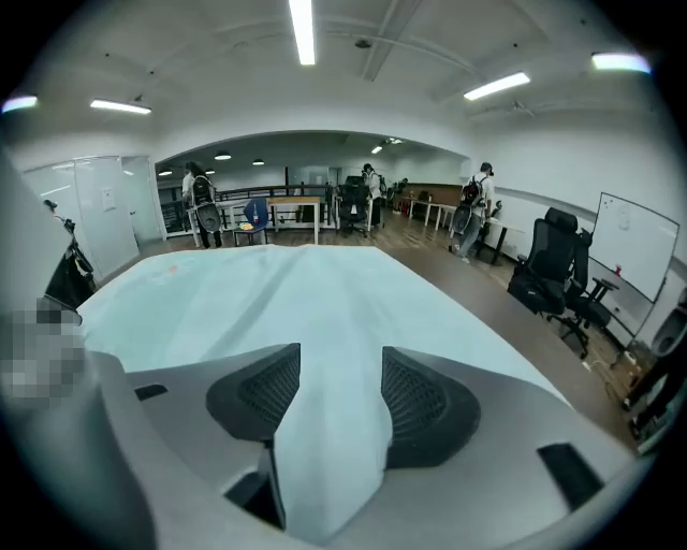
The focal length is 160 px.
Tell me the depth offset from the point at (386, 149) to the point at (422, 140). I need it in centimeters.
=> My estimate is -162 centimeters.
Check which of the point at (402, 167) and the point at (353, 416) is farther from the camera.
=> That would be the point at (402, 167).
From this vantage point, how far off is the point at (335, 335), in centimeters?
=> 22 centimeters.
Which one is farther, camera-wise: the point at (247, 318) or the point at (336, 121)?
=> The point at (336, 121) is the more distant one.
